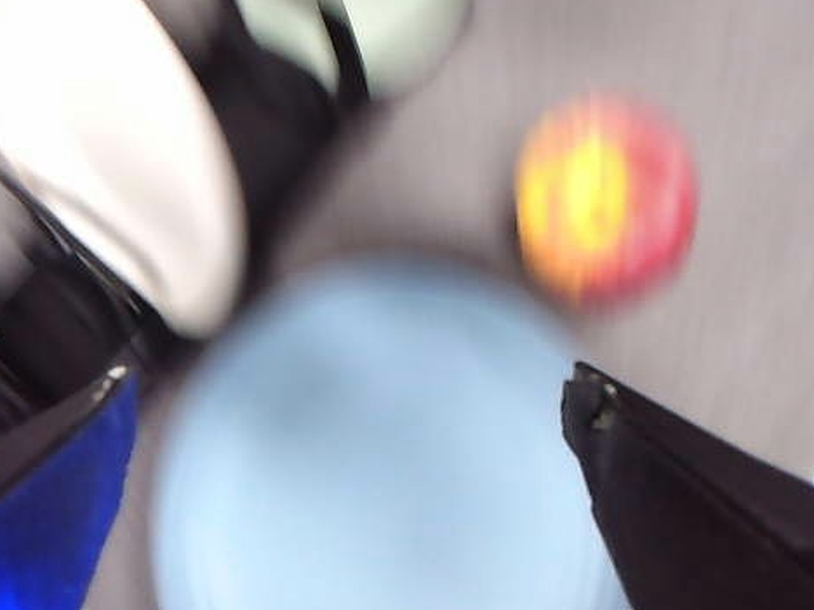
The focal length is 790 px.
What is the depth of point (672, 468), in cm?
8.3
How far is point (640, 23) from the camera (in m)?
0.389
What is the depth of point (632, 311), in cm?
33.4
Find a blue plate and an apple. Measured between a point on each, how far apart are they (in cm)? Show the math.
Blue plate: pixel (374, 494), depth ~ 32.7 cm
Apple: pixel (604, 198), depth ~ 27.6 cm
Difference across the image ~ 14.4 cm
Depth difference = 32.7 - 27.6 = 5.1 cm
Total distance = sqrt(difference across the image**2 + depth difference**2) = sqrt(14.4**2 + 5.1**2) = 15.3 cm
